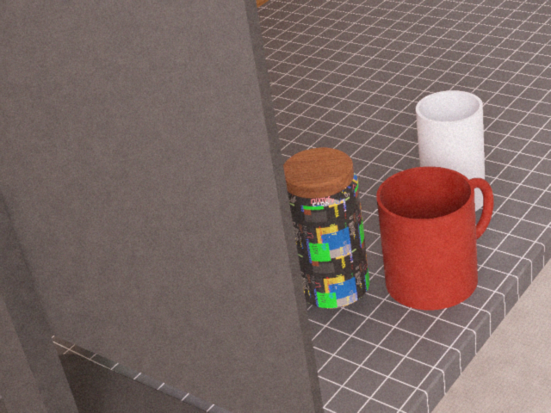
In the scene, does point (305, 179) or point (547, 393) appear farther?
point (547, 393)

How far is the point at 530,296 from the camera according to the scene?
2256mm

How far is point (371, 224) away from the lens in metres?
1.030

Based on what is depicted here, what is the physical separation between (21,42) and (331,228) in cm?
39.3

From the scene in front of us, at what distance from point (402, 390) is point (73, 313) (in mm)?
298

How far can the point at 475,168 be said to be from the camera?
0.995 meters

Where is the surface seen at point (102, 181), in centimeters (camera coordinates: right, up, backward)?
(-9.9, 1.5, -57.2)

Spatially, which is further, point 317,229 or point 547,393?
point 547,393

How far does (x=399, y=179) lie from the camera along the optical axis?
0.920 metres

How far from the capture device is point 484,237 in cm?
98.6

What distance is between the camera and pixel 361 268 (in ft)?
2.996

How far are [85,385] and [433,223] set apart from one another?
337mm

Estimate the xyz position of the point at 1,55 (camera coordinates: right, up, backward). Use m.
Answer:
(-0.156, 0.086, -0.563)

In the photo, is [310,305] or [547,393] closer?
[310,305]

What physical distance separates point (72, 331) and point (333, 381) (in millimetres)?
254

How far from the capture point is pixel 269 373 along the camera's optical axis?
58.0 cm

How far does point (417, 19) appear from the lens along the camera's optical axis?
1.426 metres
